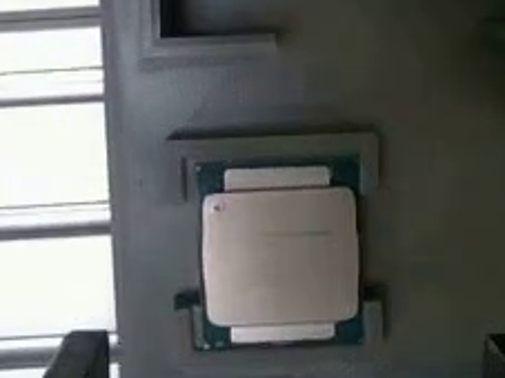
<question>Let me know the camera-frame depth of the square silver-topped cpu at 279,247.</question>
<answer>232 mm, roughly.</answer>
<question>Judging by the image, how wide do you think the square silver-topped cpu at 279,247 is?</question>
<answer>Just about 41 mm.</answer>
